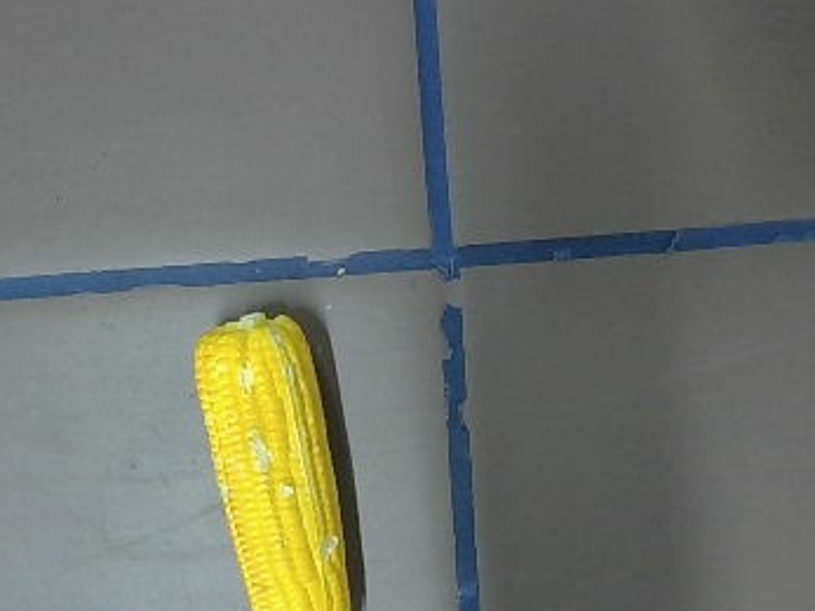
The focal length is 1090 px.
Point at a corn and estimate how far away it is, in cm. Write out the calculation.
Position in the image: (257, 374)
Edge pixels: (232, 533), (340, 509)
Span in the image = sqrt((340 - 232)^2 + (533 - 509)^2) = 111 px
True span ≈ 4.7 cm
Distance = focal length * true span / span in the image = 1090 * 4.7 / 111 = 46.2 cm
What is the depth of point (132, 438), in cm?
50.8
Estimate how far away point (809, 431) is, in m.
0.500
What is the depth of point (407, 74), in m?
0.490
